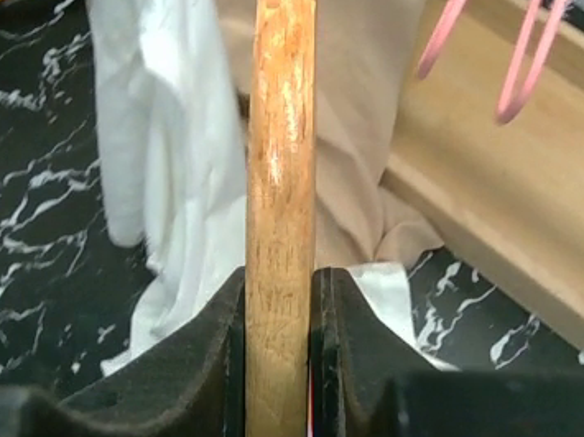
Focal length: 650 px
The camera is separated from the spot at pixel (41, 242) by 22.5 inches.
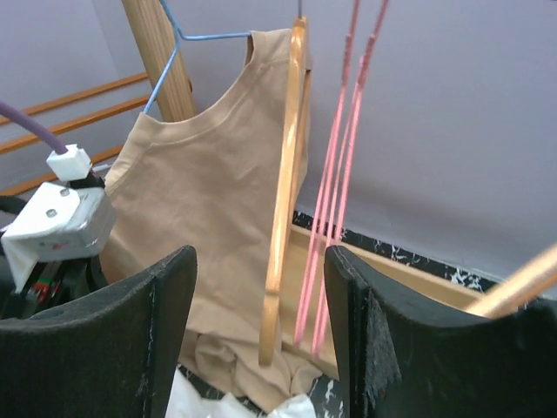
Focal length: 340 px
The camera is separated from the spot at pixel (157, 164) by 14.9 inches.
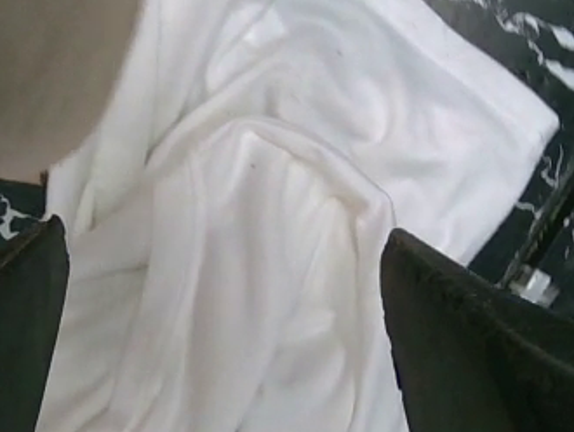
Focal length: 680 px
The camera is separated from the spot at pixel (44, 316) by 5.1 inches.
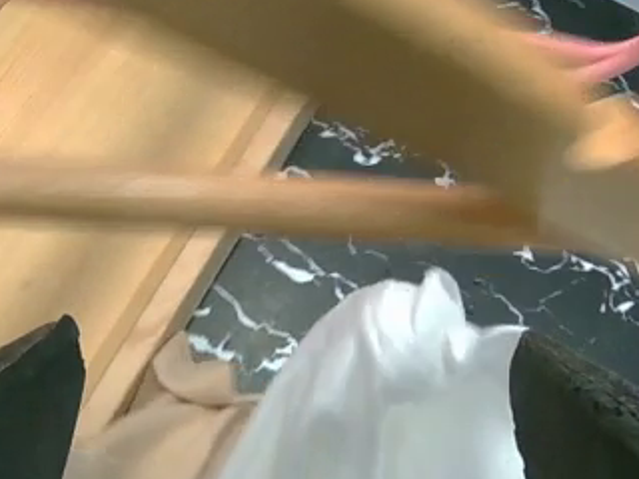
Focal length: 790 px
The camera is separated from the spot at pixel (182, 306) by 17.0 inches.
